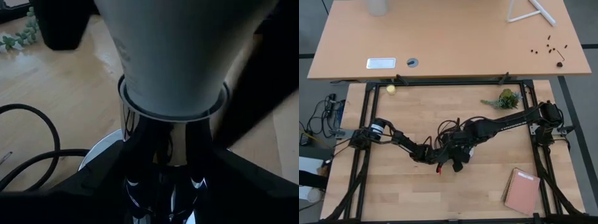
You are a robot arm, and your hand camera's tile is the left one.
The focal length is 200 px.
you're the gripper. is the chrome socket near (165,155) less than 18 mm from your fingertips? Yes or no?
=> No
